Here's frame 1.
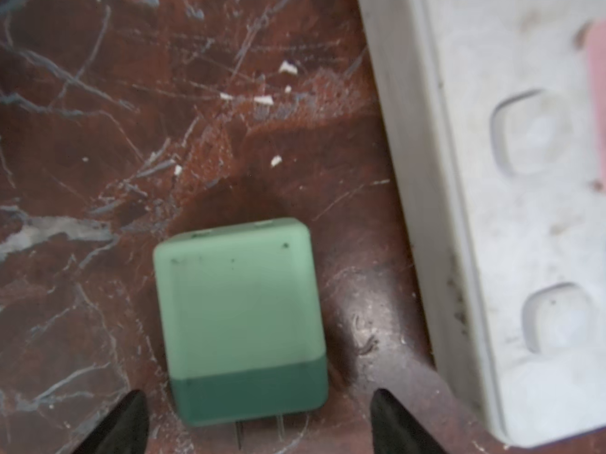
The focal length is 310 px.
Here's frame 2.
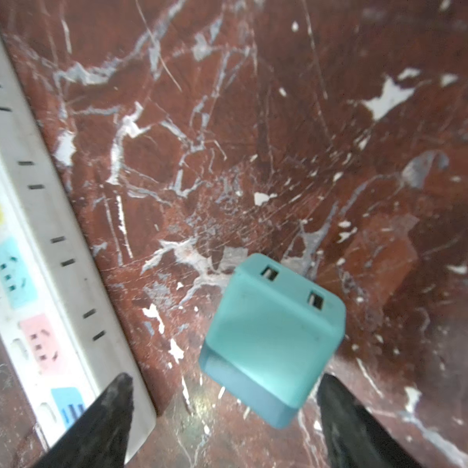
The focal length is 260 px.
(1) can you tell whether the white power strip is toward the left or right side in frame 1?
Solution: right
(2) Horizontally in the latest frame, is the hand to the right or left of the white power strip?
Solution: right
